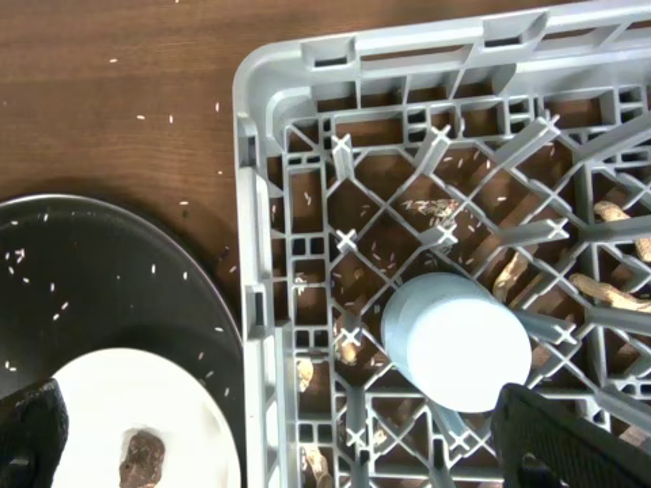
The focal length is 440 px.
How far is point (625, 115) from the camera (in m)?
0.293
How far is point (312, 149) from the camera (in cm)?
33.0
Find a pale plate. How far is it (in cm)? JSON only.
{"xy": [130, 392], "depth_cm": 35.3}
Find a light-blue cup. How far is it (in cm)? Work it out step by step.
Location: (456, 340)
Opposite edges: (416, 385), (494, 298)
Size in the image = √((494 - 416)² + (385 - 298)²) = 117 px
True size ≈ 5.6 cm
Depth = focal length · true size / size in the image = 440 · 5.6 / 117 = 21.1 cm
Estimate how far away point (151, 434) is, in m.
0.349
